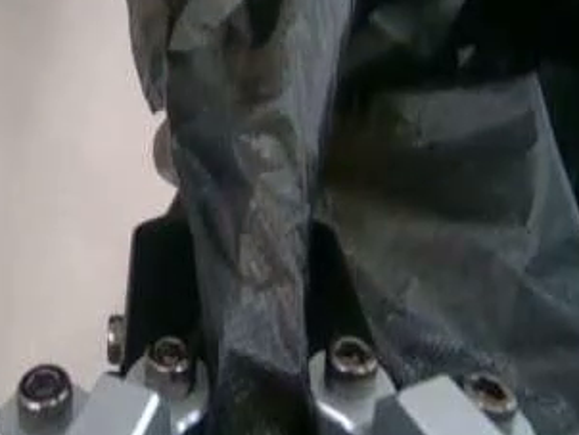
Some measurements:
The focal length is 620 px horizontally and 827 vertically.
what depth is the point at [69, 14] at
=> 431 millimetres
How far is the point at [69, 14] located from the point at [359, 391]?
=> 399 millimetres
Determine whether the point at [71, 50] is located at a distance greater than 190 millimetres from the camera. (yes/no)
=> yes
